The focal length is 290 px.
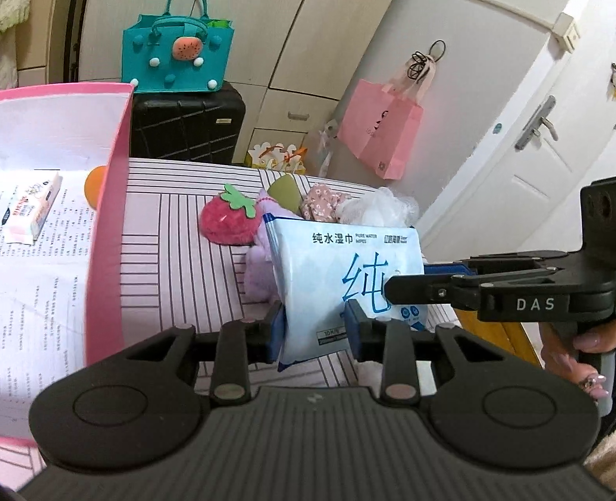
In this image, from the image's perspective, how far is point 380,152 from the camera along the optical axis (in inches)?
34.44

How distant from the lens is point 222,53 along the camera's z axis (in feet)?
2.052

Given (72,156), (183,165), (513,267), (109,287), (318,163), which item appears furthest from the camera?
(318,163)

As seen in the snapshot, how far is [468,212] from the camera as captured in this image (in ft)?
2.958

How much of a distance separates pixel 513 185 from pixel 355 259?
1.006m

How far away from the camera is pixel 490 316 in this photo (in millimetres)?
116

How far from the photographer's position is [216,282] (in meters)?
0.249

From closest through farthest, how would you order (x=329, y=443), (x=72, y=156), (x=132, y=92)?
(x=329, y=443), (x=132, y=92), (x=72, y=156)

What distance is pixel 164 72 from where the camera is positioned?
23.41 inches

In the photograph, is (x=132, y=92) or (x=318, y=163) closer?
(x=132, y=92)

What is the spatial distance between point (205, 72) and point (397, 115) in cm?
58.4

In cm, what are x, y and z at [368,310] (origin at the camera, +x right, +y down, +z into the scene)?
(3.6, 3.6, 17.1)

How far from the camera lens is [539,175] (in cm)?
83.9

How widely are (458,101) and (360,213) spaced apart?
68.3 centimetres

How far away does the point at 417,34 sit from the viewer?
2.509 ft

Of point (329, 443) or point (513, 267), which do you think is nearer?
point (329, 443)

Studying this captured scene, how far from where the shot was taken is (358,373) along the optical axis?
0.798 feet

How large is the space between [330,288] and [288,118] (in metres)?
1.125

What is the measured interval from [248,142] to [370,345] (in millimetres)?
1179

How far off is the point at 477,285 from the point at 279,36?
101.7 centimetres

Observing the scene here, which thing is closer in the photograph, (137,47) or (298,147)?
(137,47)

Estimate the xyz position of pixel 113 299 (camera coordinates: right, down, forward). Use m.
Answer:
(-0.129, 0.034, 0.162)

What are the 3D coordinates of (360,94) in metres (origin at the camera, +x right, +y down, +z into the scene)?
(0.186, -0.548, 0.916)
